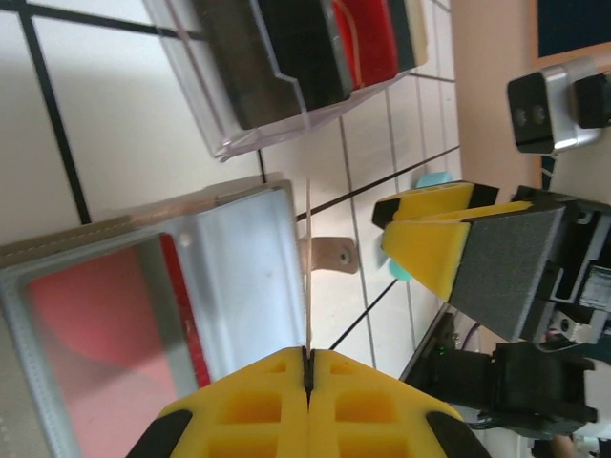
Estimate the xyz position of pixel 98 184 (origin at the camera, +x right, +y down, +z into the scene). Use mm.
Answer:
(-74, -17, 136)

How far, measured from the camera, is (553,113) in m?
0.18

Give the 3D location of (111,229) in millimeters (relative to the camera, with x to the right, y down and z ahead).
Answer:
(-71, -1, 138)

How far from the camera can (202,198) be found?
0.17m

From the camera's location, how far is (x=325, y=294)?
0.868 ft

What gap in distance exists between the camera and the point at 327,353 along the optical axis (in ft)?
0.28

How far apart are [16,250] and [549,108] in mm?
224

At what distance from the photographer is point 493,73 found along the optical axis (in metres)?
0.60

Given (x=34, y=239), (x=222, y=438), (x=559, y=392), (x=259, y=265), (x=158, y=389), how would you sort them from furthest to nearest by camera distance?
(x=559, y=392) > (x=259, y=265) > (x=158, y=389) > (x=34, y=239) > (x=222, y=438)

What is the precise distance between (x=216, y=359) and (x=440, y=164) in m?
0.44

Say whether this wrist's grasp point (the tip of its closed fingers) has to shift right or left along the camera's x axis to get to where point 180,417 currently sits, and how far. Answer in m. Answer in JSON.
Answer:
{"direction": "left", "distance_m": 0.021}

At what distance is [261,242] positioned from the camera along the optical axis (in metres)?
0.19

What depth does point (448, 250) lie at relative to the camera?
155 millimetres

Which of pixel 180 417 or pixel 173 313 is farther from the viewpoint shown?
pixel 173 313

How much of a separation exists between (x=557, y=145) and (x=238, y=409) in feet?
0.62

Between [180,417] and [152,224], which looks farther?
[152,224]

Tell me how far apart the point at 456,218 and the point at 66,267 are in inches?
5.88

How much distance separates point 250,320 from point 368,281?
0.517 ft

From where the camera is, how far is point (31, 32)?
119 millimetres

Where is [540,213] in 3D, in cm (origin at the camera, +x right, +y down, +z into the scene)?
(9.3, -0.7, 14.7)

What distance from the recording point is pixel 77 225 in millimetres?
130

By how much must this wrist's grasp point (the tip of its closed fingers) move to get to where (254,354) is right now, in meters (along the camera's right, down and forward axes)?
(-0.026, 0.028, 0.096)

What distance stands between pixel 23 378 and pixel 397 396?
0.11 m

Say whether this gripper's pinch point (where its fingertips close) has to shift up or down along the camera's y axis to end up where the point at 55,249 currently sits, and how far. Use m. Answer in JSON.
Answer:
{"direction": "up", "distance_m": 0.028}

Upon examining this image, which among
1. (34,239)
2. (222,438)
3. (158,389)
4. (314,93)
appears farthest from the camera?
(314,93)

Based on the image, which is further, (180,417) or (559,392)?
(559,392)

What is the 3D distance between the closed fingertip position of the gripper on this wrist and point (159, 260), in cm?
8.0
